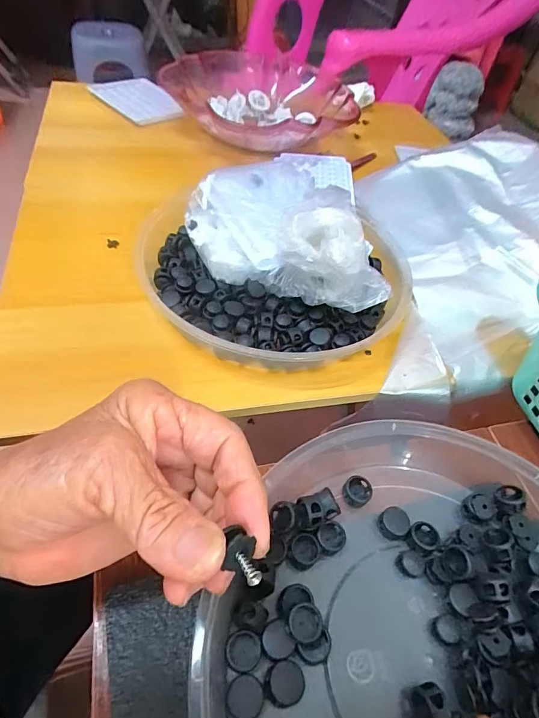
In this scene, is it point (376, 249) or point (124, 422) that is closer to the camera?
point (124, 422)

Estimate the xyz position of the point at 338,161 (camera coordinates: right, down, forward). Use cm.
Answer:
(8.8, -25.3, 52.9)

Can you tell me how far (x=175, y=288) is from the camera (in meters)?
0.35

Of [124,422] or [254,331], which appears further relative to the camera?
[254,331]

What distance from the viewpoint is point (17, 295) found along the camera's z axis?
13.68 inches

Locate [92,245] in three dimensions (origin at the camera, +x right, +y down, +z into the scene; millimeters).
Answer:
(-170, -110, 398)

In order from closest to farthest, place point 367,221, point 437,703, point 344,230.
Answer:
1. point 437,703
2. point 344,230
3. point 367,221

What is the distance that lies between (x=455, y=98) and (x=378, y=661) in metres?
2.47

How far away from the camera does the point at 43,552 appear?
0.509 feet

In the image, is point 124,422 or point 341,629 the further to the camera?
point 341,629

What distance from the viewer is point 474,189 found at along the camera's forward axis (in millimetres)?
458

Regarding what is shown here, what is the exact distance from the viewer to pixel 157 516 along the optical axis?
144 mm

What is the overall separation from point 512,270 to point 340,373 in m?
0.22

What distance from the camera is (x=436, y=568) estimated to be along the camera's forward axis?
23.1 centimetres

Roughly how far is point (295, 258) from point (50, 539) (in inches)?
9.25

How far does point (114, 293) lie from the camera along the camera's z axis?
358 mm

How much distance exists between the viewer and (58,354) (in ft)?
1.03

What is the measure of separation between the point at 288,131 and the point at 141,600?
1.665 feet

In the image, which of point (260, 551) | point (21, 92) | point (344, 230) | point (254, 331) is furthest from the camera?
point (21, 92)

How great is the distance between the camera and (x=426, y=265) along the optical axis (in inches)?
16.15

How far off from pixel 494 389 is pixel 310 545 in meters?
0.22

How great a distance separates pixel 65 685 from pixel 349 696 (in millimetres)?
354

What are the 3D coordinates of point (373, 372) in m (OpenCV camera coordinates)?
(0.086, 0.011, 0.339)
